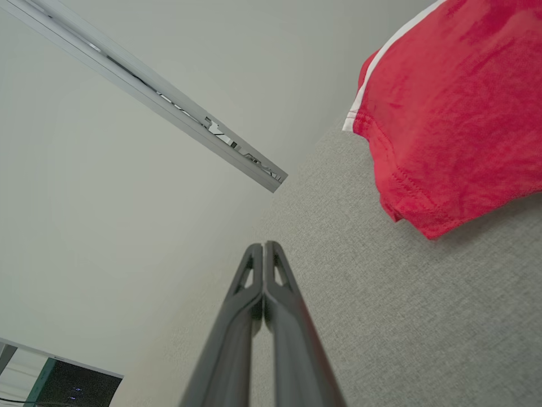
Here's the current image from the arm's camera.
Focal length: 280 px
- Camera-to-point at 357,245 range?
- about 22.2 centimetres
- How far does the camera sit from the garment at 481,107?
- about 15.1 centimetres
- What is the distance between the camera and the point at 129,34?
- about 63.4 centimetres
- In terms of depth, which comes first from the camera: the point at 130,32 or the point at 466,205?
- the point at 466,205
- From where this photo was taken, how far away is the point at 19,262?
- about 81.5 centimetres
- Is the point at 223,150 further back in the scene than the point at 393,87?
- yes
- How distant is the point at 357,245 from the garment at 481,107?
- about 11.7 centimetres
